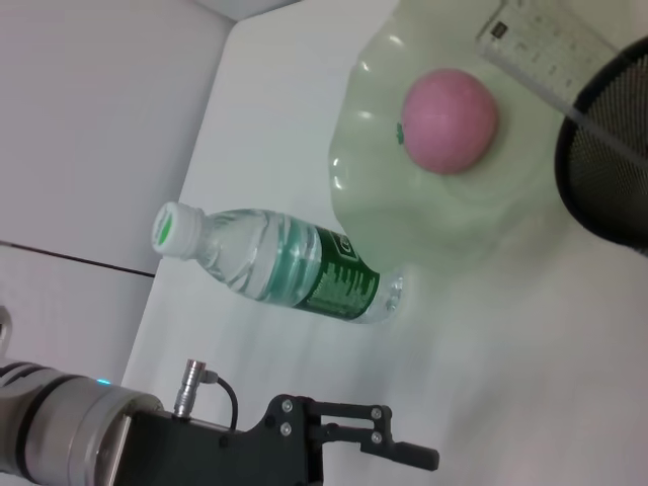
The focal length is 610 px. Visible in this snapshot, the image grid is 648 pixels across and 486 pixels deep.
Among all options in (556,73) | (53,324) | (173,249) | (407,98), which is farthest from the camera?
(53,324)

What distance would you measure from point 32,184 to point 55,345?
8.08 inches

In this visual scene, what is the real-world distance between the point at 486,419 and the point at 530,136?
0.177 metres

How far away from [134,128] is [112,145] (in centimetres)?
3.4

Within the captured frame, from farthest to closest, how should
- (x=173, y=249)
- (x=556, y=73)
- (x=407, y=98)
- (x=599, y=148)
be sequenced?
1. (x=407, y=98)
2. (x=173, y=249)
3. (x=599, y=148)
4. (x=556, y=73)

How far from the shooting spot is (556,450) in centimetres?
32.8

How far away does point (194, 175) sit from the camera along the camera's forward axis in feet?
2.579

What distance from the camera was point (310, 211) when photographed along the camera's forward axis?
1.849ft

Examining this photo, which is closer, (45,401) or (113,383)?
(45,401)

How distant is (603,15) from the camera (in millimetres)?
318

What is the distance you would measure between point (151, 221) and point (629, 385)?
64.7 cm

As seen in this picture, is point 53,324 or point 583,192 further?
point 53,324

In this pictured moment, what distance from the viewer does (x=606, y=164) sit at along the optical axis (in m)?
0.267

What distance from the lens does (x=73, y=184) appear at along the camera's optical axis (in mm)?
750

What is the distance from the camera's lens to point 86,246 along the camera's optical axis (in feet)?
2.548

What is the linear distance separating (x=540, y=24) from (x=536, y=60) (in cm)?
1.3

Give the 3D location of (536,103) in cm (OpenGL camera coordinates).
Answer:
(13.0, 8.9, -39.1)

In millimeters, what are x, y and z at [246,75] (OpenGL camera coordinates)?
(-101, 203, -738)

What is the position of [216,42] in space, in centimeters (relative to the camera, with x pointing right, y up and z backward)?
(-15.0, 26.6, -80.9)

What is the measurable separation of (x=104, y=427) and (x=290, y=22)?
1.679 feet

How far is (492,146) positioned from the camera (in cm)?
40.7

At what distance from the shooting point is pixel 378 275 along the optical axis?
1.398 feet

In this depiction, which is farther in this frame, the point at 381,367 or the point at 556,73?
the point at 381,367
